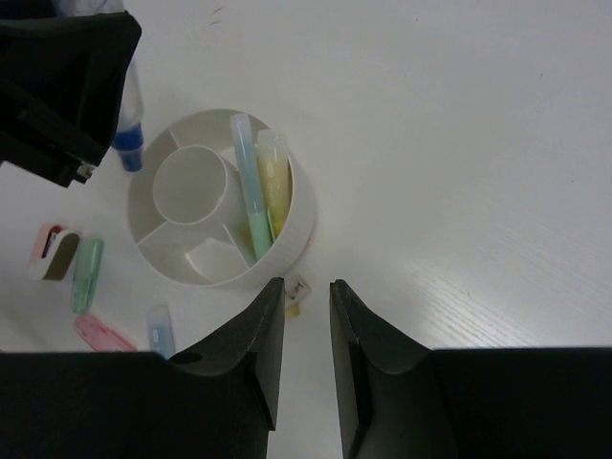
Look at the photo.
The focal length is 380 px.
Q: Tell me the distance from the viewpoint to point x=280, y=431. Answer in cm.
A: Roughly 34 cm
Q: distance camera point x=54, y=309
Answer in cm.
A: Roughly 43 cm
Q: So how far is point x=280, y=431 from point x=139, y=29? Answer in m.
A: Roughly 0.33 m
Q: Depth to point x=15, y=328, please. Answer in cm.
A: Roughly 44 cm
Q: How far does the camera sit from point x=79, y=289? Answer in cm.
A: Roughly 41 cm
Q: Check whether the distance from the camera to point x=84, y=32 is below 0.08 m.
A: No
